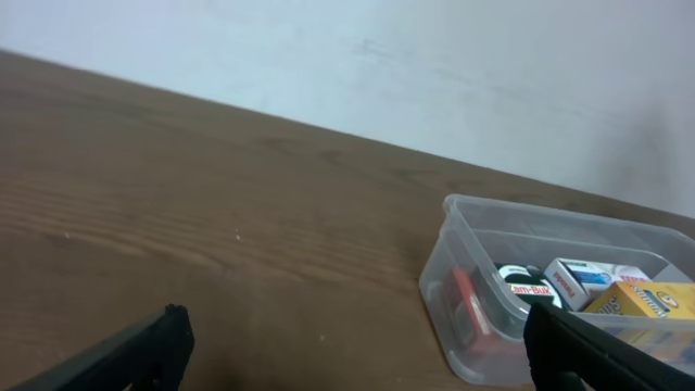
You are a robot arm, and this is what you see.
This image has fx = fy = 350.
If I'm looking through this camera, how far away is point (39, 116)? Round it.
16 inches
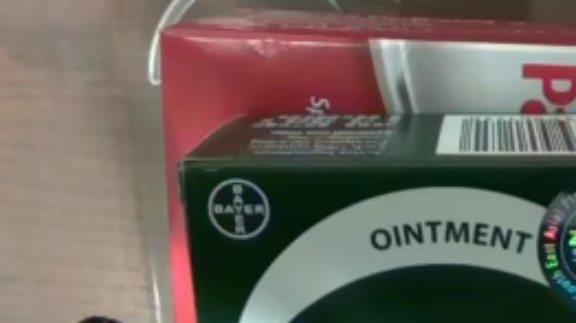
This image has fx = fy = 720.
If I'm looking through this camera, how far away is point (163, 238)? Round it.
6 inches
